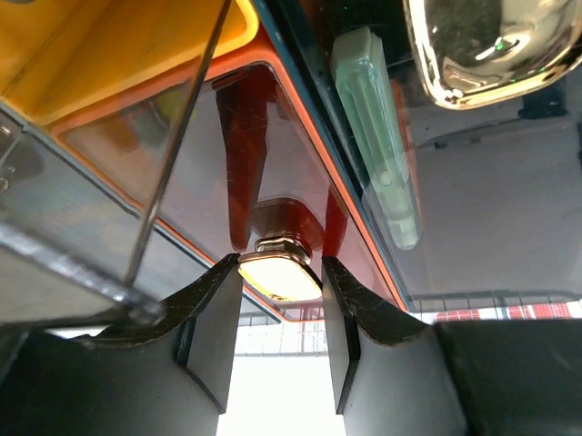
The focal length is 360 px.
<question>Work out how far the spot at (35, 138) is from the camera's viewpoint. (in mm)</question>
<answer>About 101 mm</answer>
<question>Work out how far the spot at (508, 139) is from the camera's viewpoint. (in mm)</question>
<answer>About 93 mm</answer>
<question>Work out how far the spot at (485, 85) is from the camera's viewpoint. (in mm)</question>
<answer>About 62 mm</answer>
<question>Work out how far the spot at (384, 227) is from the camera's viewpoint. (in mm)</question>
<answer>About 131 mm</answer>
<question>Work out how far the spot at (279, 33) is from the camera's viewpoint. (in mm)</question>
<answer>About 72 mm</answer>
<question>Work out how far the spot at (447, 258) is from the camera's viewpoint. (in mm)</question>
<answer>About 146 mm</answer>
<question>Distance of the spot at (216, 269) from the lens, in mm?</question>
<answer>About 123 mm</answer>
